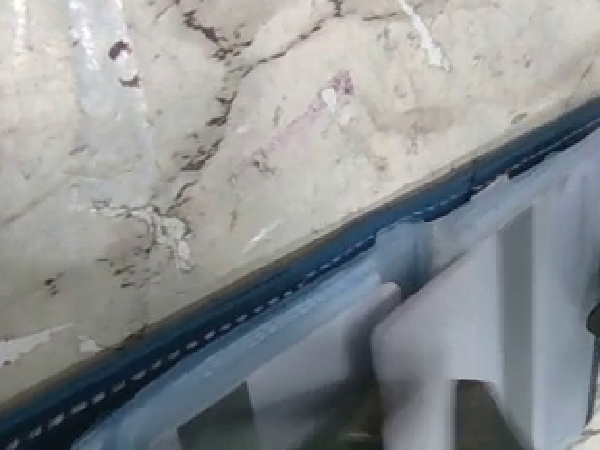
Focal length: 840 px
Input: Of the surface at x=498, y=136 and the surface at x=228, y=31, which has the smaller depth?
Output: surface at x=228, y=31
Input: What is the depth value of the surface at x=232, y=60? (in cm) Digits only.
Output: 12.1
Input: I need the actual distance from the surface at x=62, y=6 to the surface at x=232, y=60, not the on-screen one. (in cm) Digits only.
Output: 2.5
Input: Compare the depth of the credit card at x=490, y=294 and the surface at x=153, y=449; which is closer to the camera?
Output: surface at x=153, y=449
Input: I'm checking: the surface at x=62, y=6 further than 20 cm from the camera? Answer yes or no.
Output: no
